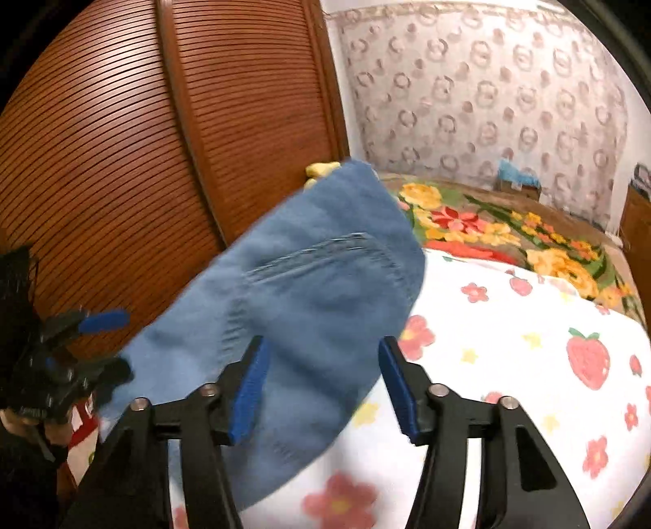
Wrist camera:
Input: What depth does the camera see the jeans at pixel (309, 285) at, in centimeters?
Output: The depth of the jeans at pixel (309, 285) is 15.1 centimetres.
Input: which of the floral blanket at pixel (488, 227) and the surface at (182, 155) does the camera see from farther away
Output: Depth comparison of the floral blanket at pixel (488, 227) and the surface at (182, 155): the farther is the floral blanket at pixel (488, 227).
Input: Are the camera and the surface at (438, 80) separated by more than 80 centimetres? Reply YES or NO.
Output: YES
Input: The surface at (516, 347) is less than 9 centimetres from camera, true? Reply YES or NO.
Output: NO
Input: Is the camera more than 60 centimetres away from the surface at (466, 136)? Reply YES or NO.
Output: YES
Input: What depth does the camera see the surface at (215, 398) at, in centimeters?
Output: Measured from the camera, the surface at (215, 398) is 7.2 centimetres away.
